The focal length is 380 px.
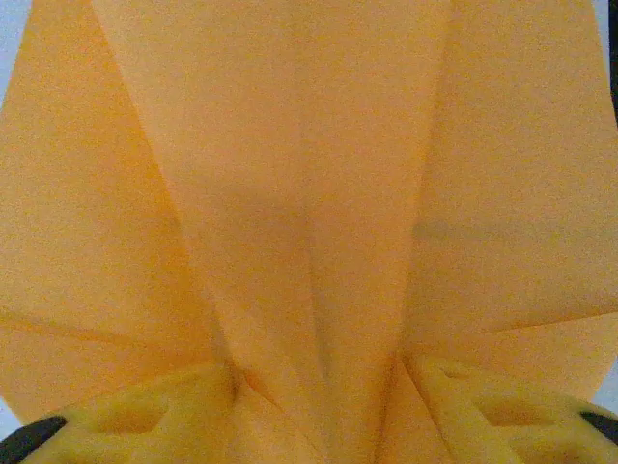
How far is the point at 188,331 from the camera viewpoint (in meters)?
0.094

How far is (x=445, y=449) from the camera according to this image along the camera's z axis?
0.223 ft

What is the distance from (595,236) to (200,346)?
10.2 centimetres

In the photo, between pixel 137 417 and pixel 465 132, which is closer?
pixel 137 417

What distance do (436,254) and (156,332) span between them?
7.2cm

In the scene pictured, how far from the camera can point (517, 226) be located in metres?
0.095

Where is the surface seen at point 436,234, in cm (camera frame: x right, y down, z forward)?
(3.2, 0.0, 9.5)

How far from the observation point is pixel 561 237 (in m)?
0.094

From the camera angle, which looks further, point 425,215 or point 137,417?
point 425,215

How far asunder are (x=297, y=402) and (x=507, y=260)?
0.063 metres

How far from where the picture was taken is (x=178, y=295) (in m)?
0.095

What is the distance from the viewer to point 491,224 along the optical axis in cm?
9.5

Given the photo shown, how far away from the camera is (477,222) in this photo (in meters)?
0.095

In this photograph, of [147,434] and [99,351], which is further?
[99,351]

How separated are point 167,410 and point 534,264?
0.089m

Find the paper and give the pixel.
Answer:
(309, 174)

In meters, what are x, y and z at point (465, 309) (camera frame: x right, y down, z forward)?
(0.039, 0.018, 0.094)

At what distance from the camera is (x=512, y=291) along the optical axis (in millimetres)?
93
